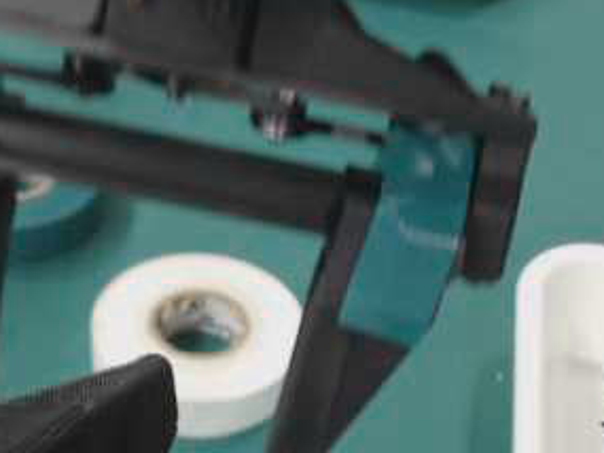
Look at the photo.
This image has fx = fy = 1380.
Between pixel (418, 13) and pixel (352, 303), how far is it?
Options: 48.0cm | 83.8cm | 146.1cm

48.0cm

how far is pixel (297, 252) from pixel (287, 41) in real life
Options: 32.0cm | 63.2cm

32.0cm

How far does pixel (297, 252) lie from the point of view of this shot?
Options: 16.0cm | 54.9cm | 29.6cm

54.9cm

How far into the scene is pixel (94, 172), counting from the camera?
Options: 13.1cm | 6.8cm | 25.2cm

25.2cm

